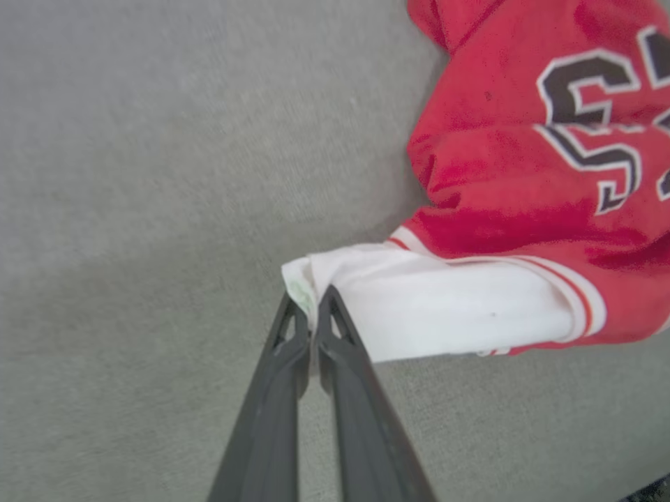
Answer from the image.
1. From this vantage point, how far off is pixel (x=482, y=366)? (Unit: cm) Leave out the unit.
20.8
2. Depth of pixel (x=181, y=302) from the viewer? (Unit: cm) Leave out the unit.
18.6
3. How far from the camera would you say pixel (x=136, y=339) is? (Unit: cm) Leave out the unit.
18.2
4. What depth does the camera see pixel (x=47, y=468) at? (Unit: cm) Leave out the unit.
17.2
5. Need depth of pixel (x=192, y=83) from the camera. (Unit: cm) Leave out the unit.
20.4
